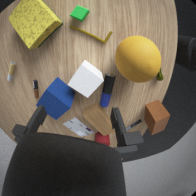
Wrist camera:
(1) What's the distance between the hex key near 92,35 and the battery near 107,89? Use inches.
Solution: My estimate is 3.7 inches.
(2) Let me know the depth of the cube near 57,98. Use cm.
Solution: Depth: 12.1 centimeters.
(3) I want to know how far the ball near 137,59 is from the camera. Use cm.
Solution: Roughly 7.8 centimeters from the viewpoint.
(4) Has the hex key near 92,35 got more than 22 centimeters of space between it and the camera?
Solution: nope
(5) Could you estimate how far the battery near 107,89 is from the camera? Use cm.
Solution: About 15.0 centimeters from the camera.
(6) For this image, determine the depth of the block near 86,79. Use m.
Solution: Somewhere near 0.117 meters.
